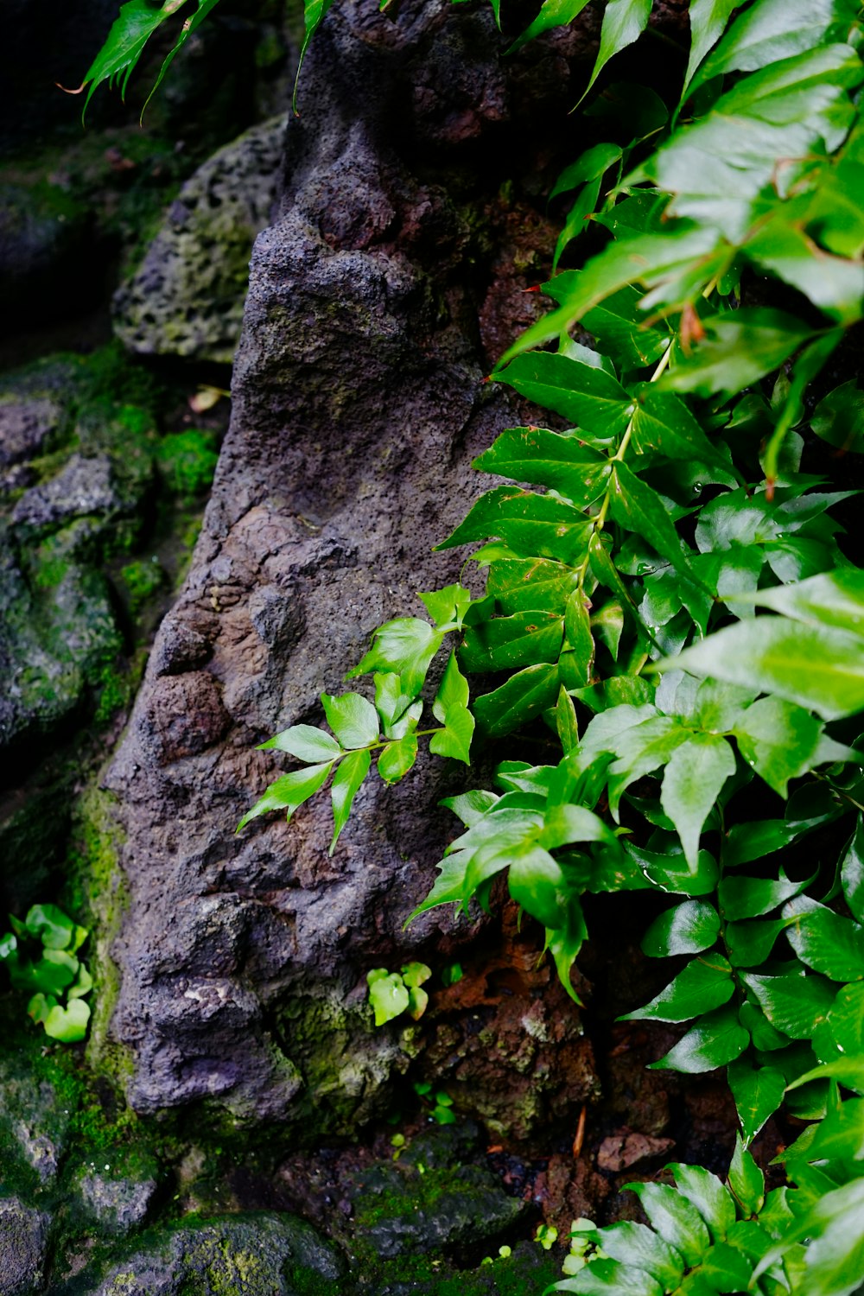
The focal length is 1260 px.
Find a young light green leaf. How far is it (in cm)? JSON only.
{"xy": [695, 785], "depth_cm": 69.8}
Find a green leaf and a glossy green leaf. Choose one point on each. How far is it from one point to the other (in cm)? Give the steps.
Green leaf: at (737, 352), depth: about 60.5 cm
Glossy green leaf: at (570, 390), depth: about 81.0 cm
Offset across the image: about 6.2 cm
Depth offset = 81.0 - 60.5 = 20.5 cm
Distance = sqrt(offset across the image^2 + depth offset^2) = sqrt(6.2^2 + 20.5^2) = 21.4 cm
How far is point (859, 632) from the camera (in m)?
0.621
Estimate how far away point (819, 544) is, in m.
0.803
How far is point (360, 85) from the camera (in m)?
1.024
